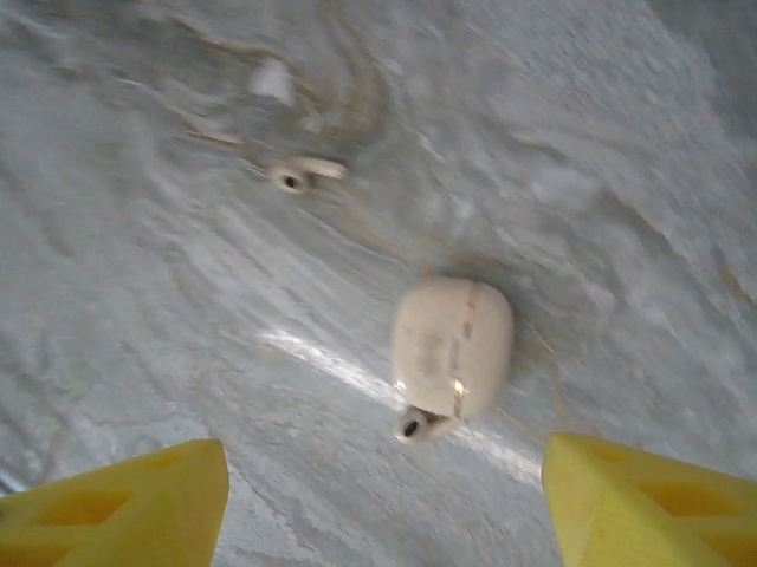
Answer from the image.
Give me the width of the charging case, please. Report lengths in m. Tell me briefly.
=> About 0.05 meters across.
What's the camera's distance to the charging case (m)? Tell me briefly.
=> About 0.17 meters.
